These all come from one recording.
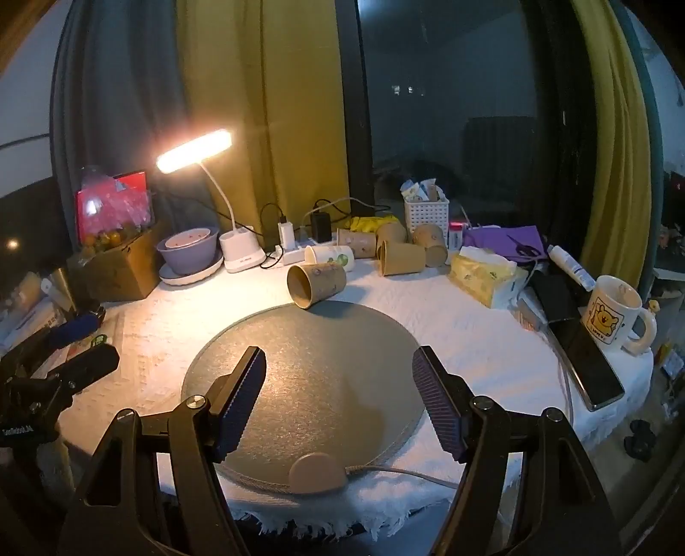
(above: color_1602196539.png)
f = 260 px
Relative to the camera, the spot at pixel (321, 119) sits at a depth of 495 mm.
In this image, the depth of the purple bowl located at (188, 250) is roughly 507 mm.
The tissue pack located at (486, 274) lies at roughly 343 mm from the camera.
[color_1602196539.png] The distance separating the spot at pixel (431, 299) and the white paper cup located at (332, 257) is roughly 176 mm.
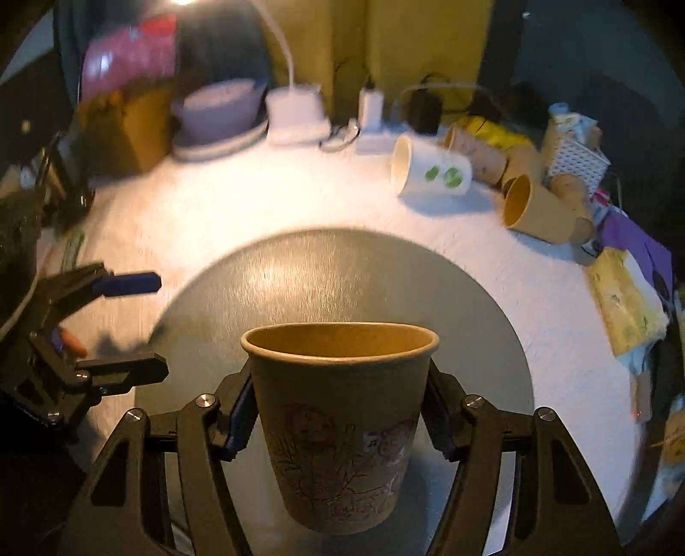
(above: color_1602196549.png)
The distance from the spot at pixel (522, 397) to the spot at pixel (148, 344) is 303 mm.
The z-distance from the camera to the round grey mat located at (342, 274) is 219 mm.
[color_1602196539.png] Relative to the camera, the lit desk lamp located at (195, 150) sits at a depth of 384 mm.
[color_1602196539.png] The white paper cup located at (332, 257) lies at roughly 438 mm from the camera.
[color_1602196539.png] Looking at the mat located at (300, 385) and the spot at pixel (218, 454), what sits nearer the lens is the spot at pixel (218, 454).
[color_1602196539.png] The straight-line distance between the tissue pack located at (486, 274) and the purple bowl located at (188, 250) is 571 mm.
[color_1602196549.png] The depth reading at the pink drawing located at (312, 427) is 67 mm.
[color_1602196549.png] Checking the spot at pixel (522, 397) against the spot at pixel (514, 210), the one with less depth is the spot at pixel (522, 397).
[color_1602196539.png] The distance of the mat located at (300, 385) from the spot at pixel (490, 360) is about 221 mm.
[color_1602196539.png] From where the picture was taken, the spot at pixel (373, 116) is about 564 mm away.
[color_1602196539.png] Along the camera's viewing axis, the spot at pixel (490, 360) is 255 mm out.
